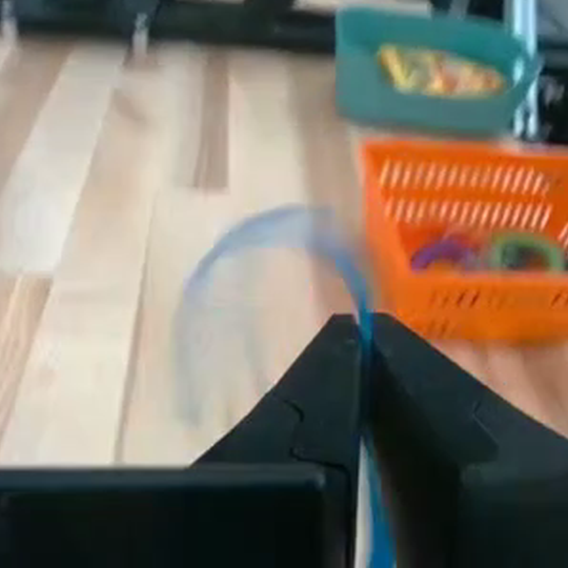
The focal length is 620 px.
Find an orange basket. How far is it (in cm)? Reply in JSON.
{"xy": [477, 189], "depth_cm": 37.7}
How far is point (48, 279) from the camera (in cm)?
31.5
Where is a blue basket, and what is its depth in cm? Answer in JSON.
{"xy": [374, 103], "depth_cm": 46.8}
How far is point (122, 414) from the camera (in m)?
0.261
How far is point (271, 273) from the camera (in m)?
0.341
